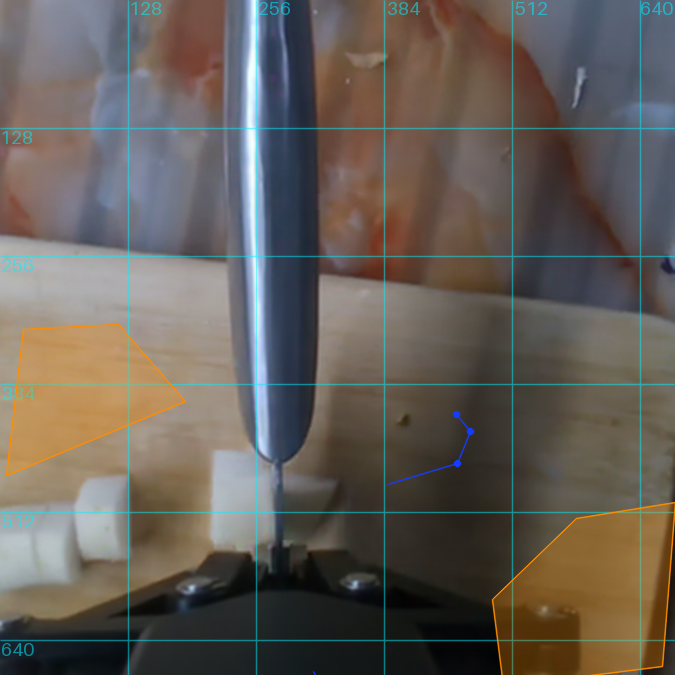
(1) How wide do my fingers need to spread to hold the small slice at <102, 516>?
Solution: about 0.7 inches
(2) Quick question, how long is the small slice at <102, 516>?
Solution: about 1.1 inches
